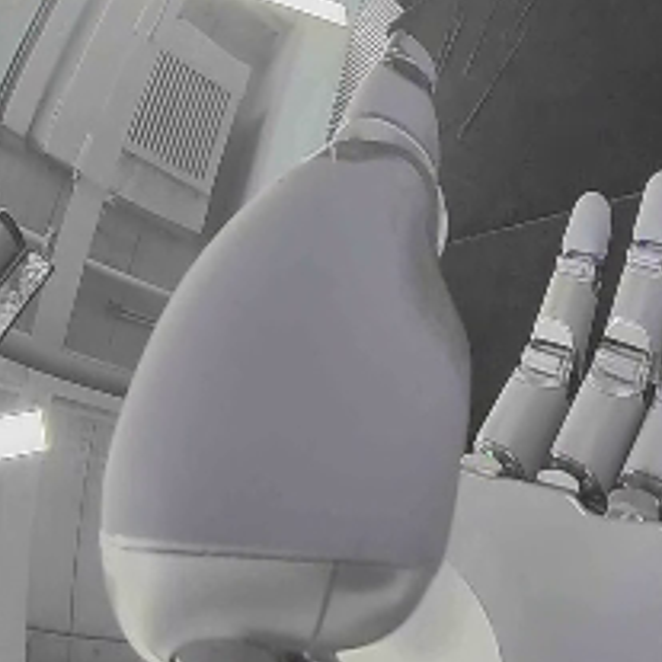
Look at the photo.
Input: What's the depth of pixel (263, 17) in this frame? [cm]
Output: About 202.9 cm
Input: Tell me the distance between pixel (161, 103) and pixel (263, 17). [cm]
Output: About 72.3 cm
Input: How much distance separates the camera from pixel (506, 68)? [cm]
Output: About 76.0 cm
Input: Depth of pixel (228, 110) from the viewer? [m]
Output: About 1.860 m
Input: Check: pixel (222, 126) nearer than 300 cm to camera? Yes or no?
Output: Yes
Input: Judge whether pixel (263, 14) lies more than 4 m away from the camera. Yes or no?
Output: No
